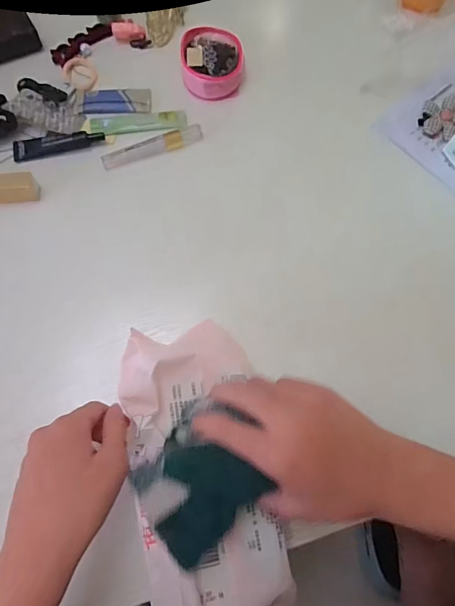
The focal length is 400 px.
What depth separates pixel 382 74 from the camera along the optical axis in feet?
1.715

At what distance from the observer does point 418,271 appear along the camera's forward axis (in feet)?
1.628

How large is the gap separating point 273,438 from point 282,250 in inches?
14.37

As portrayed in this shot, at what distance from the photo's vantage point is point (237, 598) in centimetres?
30.3

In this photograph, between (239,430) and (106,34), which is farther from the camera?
(106,34)

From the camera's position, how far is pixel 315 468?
26.2cm

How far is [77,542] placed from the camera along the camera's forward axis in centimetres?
24.7

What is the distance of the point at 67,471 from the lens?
26.7cm

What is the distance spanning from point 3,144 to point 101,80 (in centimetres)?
14.7

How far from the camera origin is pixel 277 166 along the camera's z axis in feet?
1.897

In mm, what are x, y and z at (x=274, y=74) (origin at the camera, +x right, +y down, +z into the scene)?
(68, -327, 577)

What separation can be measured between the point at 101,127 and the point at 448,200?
426mm

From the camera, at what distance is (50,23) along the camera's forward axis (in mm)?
531

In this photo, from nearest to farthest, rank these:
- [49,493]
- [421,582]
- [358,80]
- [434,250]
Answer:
[49,493] → [434,250] → [358,80] → [421,582]

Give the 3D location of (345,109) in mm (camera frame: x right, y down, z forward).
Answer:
(158, -259, 541)

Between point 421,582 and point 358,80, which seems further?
point 421,582

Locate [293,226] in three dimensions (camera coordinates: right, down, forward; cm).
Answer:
(9.5, -11.0, 57.9)

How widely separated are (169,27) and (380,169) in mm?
341

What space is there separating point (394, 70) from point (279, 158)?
17.7cm

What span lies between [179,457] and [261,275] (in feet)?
1.213

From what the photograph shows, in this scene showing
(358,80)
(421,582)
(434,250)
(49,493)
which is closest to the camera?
(49,493)

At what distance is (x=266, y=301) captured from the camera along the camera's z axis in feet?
1.966
